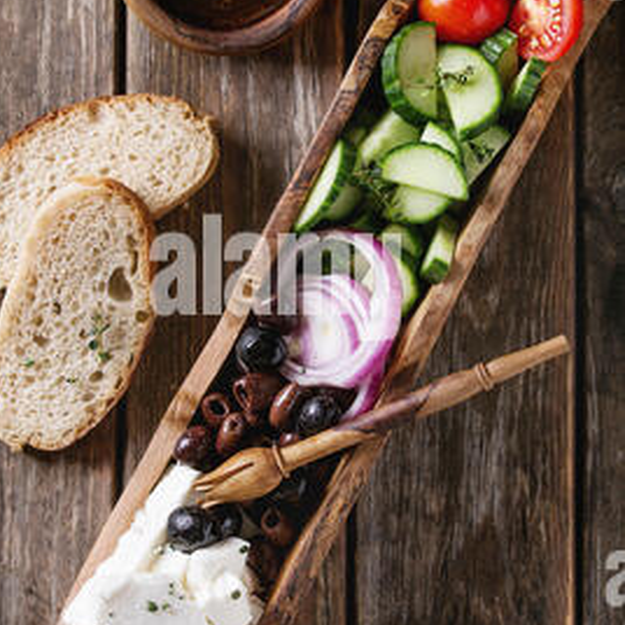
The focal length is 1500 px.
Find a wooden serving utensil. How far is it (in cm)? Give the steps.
Location: (357, 430)
Edges: (204, 495), (567, 341)
Size in the image = √((567 − 204)² + (495 − 341)²) = 394 px
Physical size ≈ 14.0 cm
Distance from the camera = focal length × physical size / size in the image = 1500 × 14.0 / 394 = 53.3 cm
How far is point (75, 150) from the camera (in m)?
0.58
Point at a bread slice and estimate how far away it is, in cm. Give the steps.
Location: (71, 318)
Edges: (19, 448), (115, 183)
Size in the image = √((115 − 19)² + (448 − 183)²) = 282 px
Physical size ≈ 10.9 cm
Distance from the camera = focal length × physical size / size in the image = 1500 × 10.9 / 282 = 58.0 cm
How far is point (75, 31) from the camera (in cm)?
60.2
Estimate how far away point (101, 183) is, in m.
0.57
